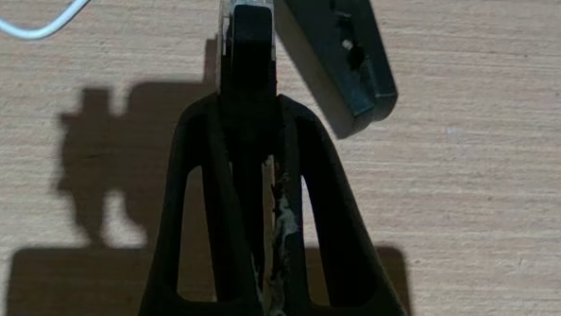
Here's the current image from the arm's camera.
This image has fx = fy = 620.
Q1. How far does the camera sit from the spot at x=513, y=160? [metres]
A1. 0.207 m

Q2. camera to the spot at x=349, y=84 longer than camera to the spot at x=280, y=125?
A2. Yes

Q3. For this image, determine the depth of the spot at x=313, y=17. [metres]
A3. 0.184 m

